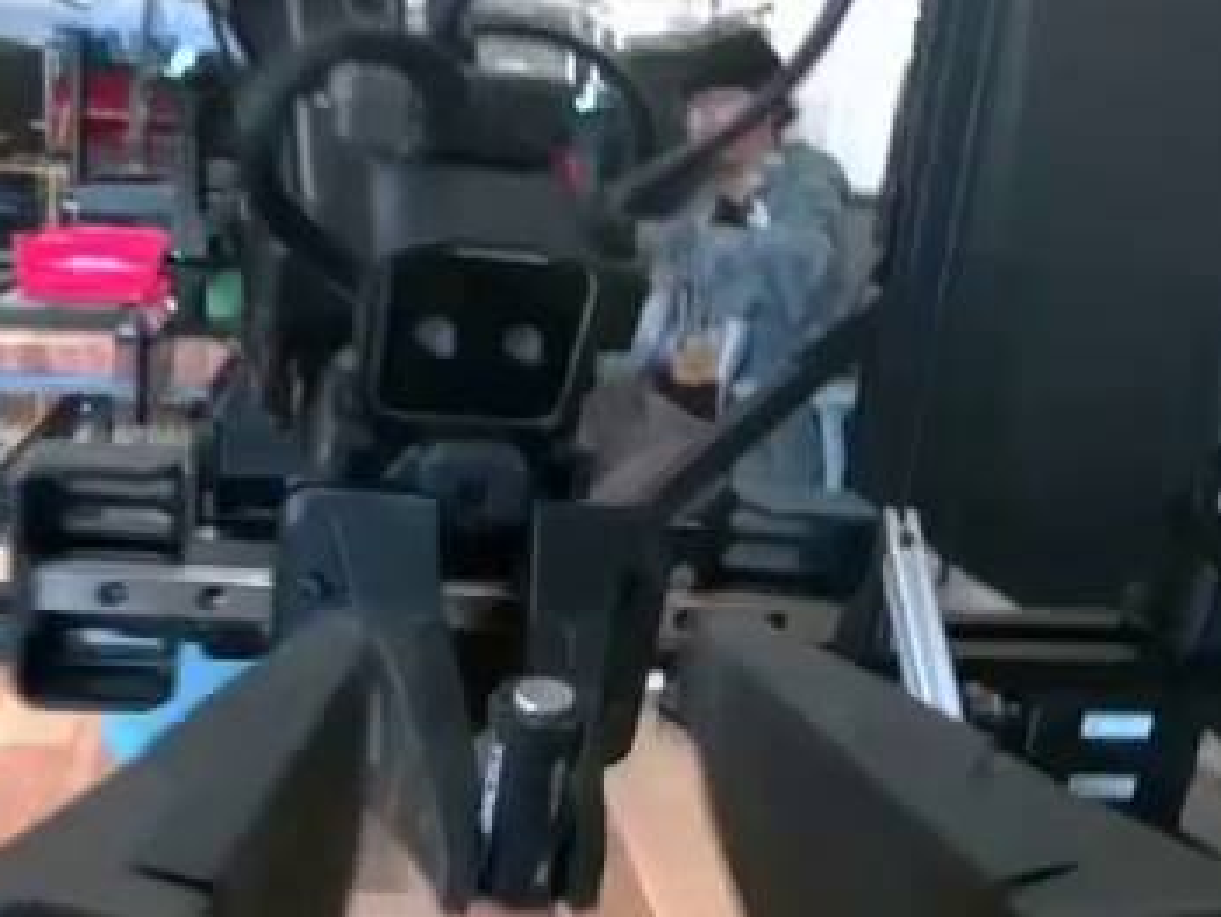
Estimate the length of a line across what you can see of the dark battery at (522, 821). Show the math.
Actual size ~ 3.4 cm
Edges: (512, 904), (541, 679)
Size in the image = sqrt((541 - 512)**2 + (904 - 679)**2) = 227 px
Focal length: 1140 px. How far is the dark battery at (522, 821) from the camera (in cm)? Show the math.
Depth = focal length * actual size / size in the image = 1140 * 3.4 / 227 = 17.1 cm
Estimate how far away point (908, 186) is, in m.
0.610
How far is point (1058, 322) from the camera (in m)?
2.698
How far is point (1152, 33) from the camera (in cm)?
249.2
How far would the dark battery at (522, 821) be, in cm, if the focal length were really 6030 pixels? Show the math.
Depth = focal length * actual size / size in the image = 6030 * 3.4 / 227 = 90.3 cm
